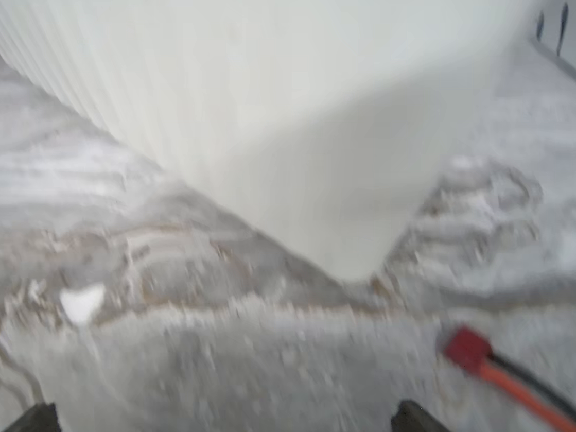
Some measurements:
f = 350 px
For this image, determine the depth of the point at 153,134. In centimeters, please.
15.5 cm

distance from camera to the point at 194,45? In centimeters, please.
10.0 cm

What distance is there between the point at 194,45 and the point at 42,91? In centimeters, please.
21.1 cm

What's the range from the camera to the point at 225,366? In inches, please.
5.2 in

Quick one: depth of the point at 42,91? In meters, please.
0.235 m

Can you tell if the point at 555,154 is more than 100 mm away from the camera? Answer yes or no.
Yes

